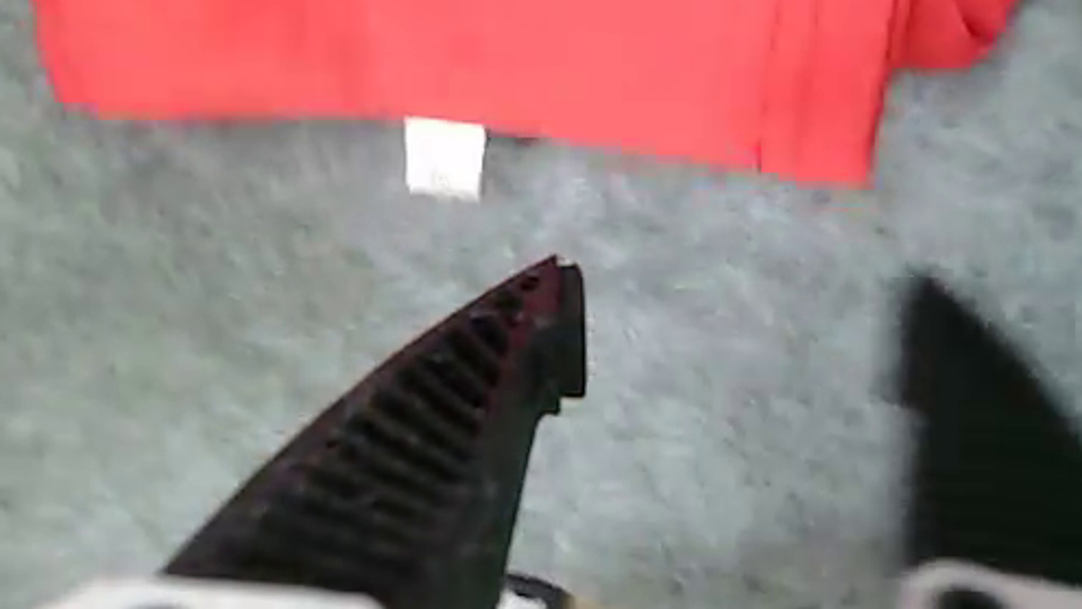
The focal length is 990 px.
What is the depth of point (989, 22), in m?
0.178
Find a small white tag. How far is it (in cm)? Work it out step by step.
Position in the image: (446, 151)
Edge pixels: (407, 154), (483, 163)
Size in pixels = sqrt((483 - 407)^2 + (163 - 154)^2) = 77 px
True size: about 1.5 cm
Distance = focal length * true size / size in pixels = 990 * 1.5 / 77 = 19.3 cm
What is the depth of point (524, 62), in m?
0.190
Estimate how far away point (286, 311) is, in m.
0.221
